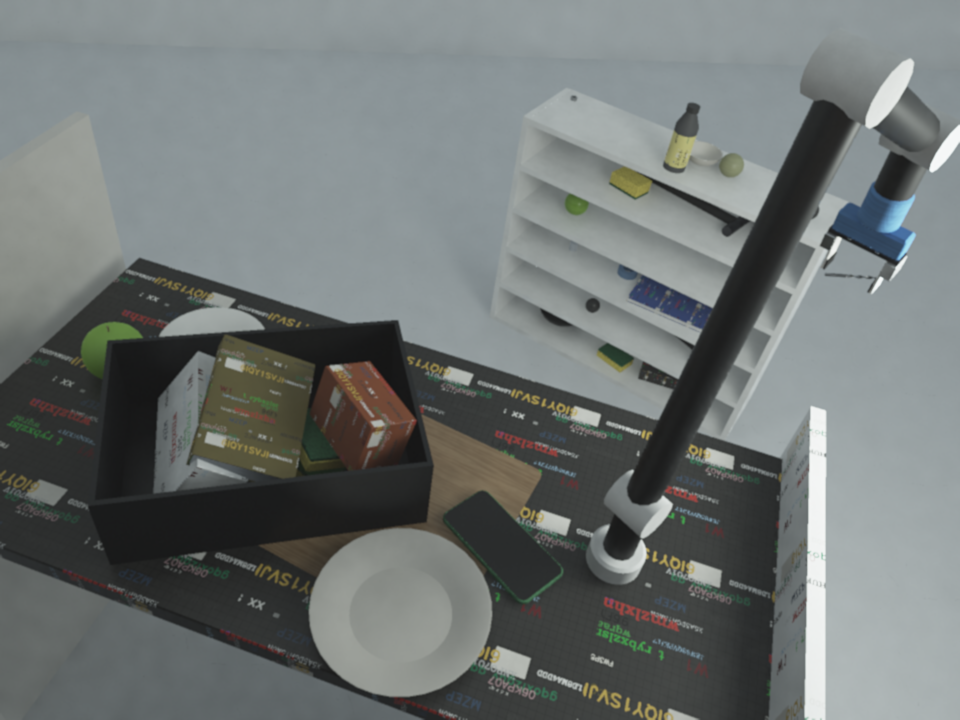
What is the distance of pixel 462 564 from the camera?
979 mm

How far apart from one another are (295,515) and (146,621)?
0.916 meters

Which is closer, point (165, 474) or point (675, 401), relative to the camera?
point (675, 401)

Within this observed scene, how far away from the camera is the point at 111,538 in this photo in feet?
2.977

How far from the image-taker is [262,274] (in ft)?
8.146

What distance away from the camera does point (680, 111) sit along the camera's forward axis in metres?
3.627

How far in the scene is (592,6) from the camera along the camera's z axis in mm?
3732

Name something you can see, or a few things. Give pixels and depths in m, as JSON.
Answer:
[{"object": "plate", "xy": [400, 612], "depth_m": 0.939}, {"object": "box", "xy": [361, 416], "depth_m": 0.953}]

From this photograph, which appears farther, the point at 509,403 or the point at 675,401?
the point at 509,403

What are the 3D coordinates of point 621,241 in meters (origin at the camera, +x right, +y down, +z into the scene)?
(0.375, -0.314, 2.121)

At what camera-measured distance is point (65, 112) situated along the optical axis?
3010 millimetres

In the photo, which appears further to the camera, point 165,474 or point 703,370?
point 165,474

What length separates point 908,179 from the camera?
83.7cm

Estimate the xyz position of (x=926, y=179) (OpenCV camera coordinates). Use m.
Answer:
(1.923, -0.777, 3.442)

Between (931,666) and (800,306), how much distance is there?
1250 millimetres

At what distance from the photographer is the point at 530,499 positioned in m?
1.082

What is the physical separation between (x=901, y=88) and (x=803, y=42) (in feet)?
13.044

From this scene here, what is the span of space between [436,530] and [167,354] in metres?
0.428
